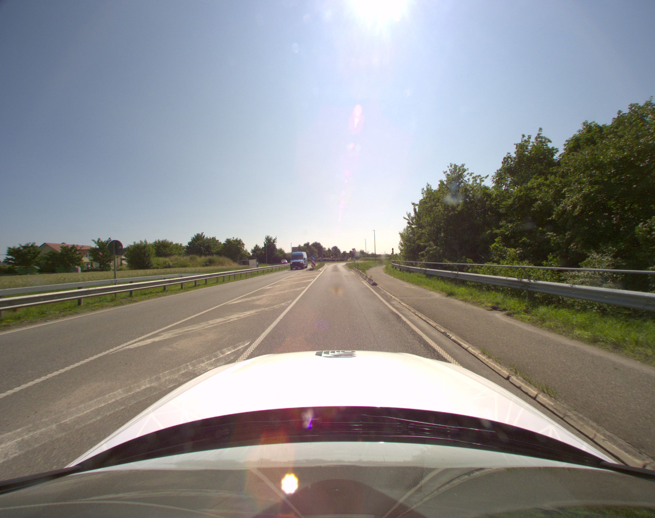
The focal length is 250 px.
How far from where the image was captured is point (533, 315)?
5.58 meters

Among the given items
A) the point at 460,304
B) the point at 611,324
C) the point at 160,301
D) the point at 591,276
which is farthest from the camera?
the point at 160,301

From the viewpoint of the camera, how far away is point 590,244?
6668 mm

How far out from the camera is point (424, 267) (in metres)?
17.0

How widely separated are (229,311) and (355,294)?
502 cm

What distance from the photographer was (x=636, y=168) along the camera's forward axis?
6.47 meters

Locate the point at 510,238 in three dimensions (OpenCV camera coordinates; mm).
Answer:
(8607, -926, 11806)

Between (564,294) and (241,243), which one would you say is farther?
(241,243)

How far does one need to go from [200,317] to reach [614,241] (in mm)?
10752

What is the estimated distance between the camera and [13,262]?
57.1 meters

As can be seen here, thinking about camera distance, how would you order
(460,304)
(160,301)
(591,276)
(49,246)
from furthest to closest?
(49,246)
(160,301)
(460,304)
(591,276)

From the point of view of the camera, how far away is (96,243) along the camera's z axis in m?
63.5

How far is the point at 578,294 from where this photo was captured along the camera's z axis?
17.7 feet

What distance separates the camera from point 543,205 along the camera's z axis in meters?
8.48

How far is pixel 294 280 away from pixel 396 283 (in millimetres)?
7204

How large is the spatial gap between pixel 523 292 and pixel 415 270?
983 cm

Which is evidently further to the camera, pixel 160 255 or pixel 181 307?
pixel 160 255

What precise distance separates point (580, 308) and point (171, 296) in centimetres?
1408

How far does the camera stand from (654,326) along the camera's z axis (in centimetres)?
414

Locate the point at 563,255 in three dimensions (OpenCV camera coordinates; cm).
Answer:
(721, -6, 764)

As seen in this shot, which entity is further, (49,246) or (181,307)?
(49,246)

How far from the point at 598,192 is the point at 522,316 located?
159 inches

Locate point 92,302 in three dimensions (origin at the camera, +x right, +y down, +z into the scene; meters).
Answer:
(-8.79, 1.61, 8.99)
